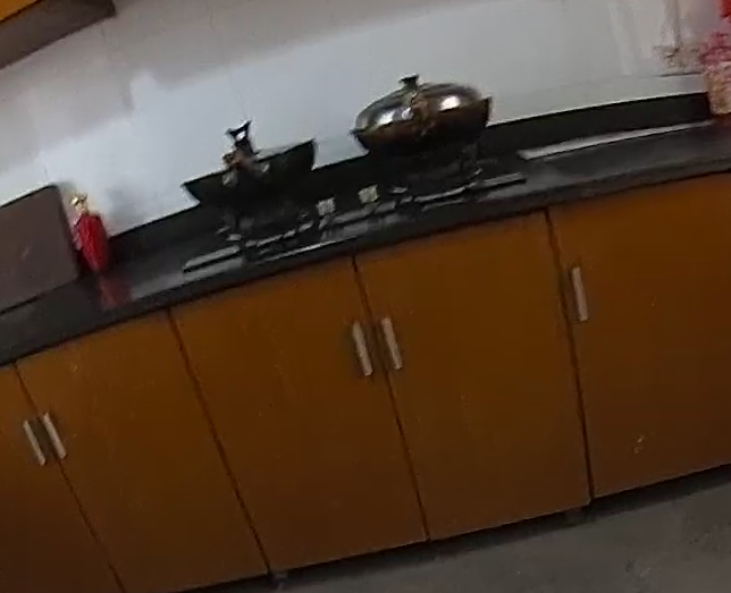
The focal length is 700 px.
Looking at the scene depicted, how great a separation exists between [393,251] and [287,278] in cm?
20.7

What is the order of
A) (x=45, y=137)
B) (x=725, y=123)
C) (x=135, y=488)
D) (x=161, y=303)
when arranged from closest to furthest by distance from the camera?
1. (x=161, y=303)
2. (x=135, y=488)
3. (x=725, y=123)
4. (x=45, y=137)

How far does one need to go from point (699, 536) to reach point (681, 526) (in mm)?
57

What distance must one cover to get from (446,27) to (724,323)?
3.326 ft

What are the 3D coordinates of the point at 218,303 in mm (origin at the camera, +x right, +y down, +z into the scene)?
(-287, 8, 1362)

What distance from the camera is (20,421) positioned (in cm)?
142.5

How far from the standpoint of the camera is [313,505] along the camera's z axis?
1.478 m

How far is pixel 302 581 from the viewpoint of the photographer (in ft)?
5.132

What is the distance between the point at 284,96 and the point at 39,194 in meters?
0.734

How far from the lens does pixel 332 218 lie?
1464 millimetres

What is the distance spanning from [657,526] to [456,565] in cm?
46.9

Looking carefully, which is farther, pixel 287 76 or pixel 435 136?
pixel 287 76

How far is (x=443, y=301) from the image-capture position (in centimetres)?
135.7

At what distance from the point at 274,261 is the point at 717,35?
4.445 ft

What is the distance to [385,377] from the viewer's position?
55.10 inches

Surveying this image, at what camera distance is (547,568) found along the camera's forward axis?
4.527 feet

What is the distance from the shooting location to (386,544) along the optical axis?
1.512 m

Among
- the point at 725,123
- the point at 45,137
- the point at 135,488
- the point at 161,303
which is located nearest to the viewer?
the point at 161,303

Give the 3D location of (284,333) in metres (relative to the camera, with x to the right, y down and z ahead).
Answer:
(-0.159, 0.072, 1.376)

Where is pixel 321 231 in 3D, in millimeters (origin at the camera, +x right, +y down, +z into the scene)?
(-86, -131, 1407)

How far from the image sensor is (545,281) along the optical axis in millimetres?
1345

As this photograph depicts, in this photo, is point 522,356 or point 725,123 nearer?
point 522,356
